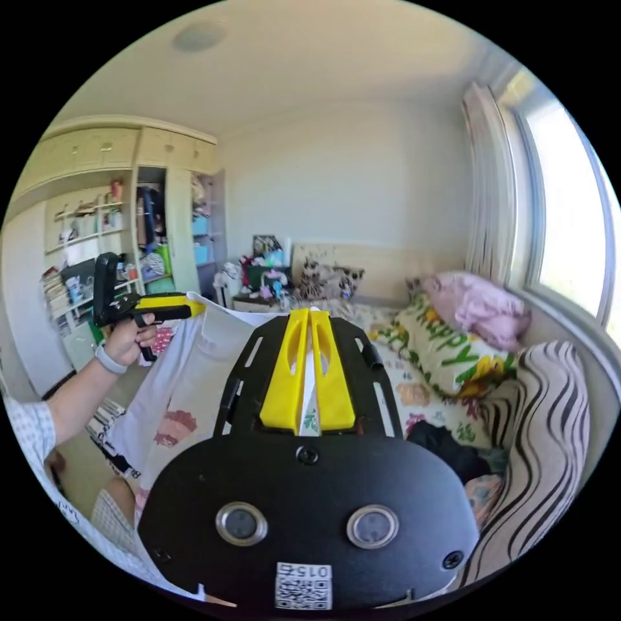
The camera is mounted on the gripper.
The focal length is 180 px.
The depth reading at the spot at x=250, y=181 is 2.27 meters.
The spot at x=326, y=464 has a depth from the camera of 0.04 meters.
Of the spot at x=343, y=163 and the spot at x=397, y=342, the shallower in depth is the spot at x=397, y=342.
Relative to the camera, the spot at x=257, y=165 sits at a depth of 2.14 meters.
